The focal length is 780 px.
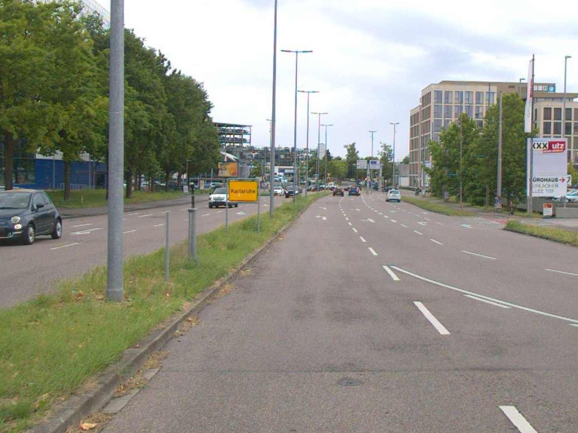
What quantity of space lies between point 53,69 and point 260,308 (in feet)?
125

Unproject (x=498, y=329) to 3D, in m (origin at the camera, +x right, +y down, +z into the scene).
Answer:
(2.50, 1.29, 9.19)

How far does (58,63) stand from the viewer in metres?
46.5

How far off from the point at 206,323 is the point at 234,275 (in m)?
4.41

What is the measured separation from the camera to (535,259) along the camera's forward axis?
21.9m

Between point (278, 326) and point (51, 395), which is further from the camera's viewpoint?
point (278, 326)

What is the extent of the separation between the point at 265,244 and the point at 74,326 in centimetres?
1357

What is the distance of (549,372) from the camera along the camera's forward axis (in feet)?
23.1

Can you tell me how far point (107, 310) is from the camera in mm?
9028

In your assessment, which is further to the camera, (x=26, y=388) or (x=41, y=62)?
(x=41, y=62)

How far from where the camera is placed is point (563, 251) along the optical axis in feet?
84.1

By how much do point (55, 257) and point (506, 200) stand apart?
55.2m

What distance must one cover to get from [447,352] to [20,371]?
405 centimetres

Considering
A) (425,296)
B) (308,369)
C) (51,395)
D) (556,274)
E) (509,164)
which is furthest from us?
(509,164)

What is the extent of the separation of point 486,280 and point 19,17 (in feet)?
130

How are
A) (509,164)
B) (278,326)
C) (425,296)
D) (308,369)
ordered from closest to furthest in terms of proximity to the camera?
(308,369)
(278,326)
(425,296)
(509,164)

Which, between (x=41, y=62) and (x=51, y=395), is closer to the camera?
(x=51, y=395)

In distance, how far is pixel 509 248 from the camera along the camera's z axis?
26.6 metres

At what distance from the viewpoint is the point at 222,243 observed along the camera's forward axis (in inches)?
780

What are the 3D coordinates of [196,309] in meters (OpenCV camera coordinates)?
(-1.16, 1.11, 9.93)

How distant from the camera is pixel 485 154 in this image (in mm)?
69449

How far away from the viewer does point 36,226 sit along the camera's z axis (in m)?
23.0

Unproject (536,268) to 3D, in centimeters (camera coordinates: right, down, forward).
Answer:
(599, 122, 1852)
